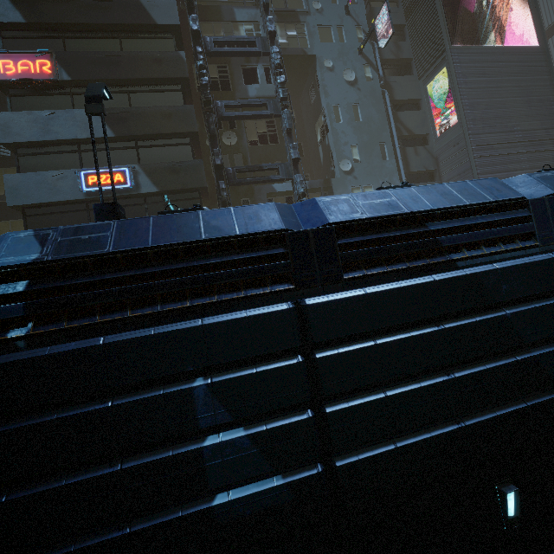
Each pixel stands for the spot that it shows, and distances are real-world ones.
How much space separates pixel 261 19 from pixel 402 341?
23713 millimetres

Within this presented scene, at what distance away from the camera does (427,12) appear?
824 inches

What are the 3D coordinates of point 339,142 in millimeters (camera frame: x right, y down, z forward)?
(4386, -9407, 19359)

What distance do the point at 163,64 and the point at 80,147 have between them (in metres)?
6.09

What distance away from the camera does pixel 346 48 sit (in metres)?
20.1

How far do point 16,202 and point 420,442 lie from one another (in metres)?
17.7

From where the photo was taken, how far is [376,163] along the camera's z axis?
19.8 m

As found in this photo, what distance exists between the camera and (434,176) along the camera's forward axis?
2281 cm

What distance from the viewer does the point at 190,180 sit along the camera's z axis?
46.9 ft

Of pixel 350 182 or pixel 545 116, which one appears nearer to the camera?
pixel 350 182

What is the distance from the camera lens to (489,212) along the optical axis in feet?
21.2

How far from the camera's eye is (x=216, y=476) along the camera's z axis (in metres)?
4.41

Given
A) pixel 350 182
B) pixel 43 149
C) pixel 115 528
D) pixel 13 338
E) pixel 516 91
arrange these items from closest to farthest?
1. pixel 115 528
2. pixel 13 338
3. pixel 43 149
4. pixel 350 182
5. pixel 516 91

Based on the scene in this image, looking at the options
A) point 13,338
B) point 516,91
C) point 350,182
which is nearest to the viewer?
point 13,338

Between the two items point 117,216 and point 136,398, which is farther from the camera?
point 117,216

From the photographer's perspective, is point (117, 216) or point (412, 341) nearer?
point (412, 341)

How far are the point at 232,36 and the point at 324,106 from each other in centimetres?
726

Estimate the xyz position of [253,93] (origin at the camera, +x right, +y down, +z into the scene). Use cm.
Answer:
(-159, -1223, 1850)

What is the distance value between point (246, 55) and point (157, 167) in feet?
31.0

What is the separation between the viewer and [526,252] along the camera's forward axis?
6418mm

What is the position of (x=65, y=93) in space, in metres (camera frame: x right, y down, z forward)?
(-10.53, -9.11, 13.78)

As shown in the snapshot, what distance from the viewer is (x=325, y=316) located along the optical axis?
16.3 feet

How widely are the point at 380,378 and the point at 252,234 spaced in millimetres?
3595
